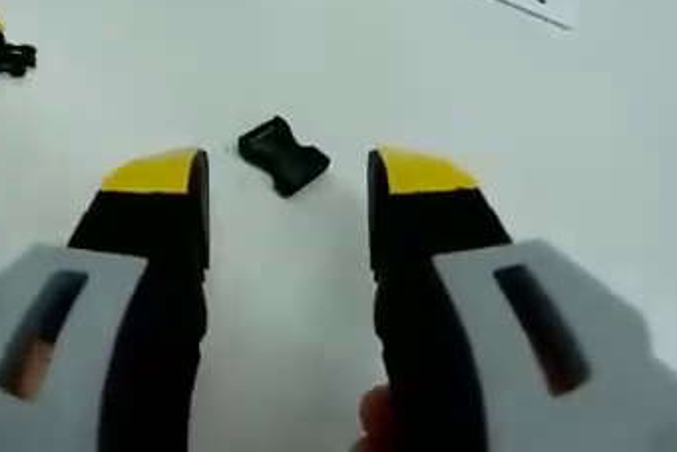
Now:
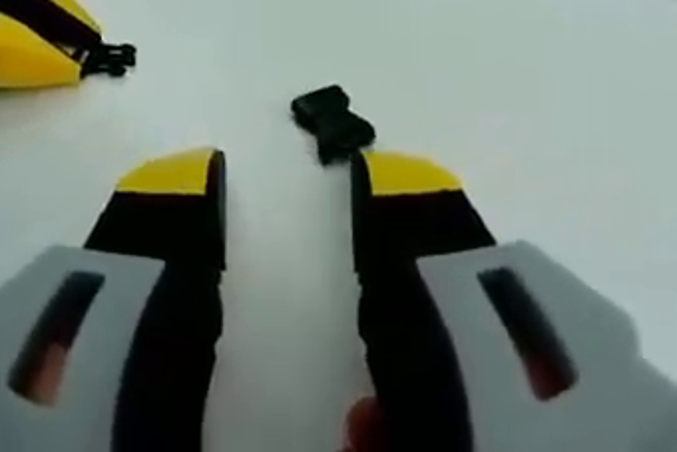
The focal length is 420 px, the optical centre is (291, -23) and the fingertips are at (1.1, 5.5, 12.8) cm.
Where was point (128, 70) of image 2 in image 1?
[28, 71]
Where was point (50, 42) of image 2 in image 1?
out of view
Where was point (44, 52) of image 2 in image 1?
out of view
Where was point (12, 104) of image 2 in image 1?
out of view
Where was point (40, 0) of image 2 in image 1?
out of view
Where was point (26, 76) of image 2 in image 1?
out of view
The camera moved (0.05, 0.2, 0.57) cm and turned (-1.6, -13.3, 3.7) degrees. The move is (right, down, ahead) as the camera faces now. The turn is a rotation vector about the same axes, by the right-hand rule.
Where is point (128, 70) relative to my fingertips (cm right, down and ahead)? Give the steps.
Same point in image 1: (28, 71)
Lens distortion: too large to triangulate
Depth ≈ 17.3 cm
Right of the camera ≈ -7.3 cm
Down from the camera ≈ 4.2 cm
Offset = (right, down, depth) − fingertips = (-7.3, 4.2, 17.3) − (1.1, 5.5, 12.8) = (-8.4, -1.3, 4.5) cm
Between the fingers? no
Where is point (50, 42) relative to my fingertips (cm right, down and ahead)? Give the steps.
Same point in image 1: out of view, so can't triangulate
Depth ≈ 17.6 cm
Right of the camera ≈ -11.6 cm
Down from the camera ≈ 3.2 cm
Offset = (right, down, depth) − fingertips = (-11.6, 3.2, 17.6) − (1.1, 5.5, 12.8) = (-12.7, -2.3, 4.8) cm
Between the fingers? no
